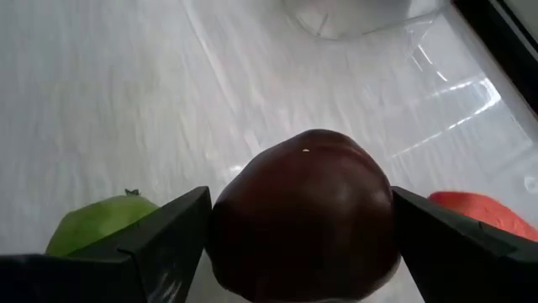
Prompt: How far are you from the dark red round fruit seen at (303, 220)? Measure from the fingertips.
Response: Roughly 0.9in

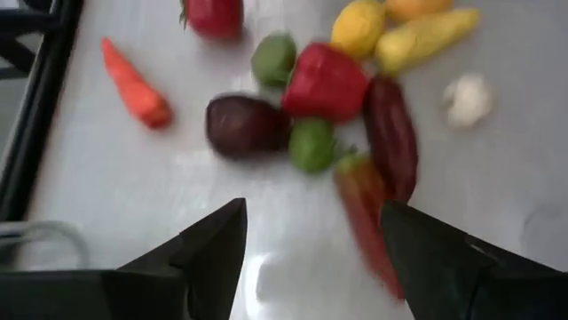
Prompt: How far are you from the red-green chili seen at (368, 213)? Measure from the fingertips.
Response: Roughly 5.5in

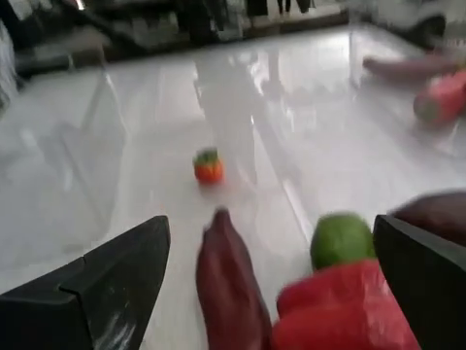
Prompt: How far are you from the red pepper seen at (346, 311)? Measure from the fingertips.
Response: Roughly 3.1in

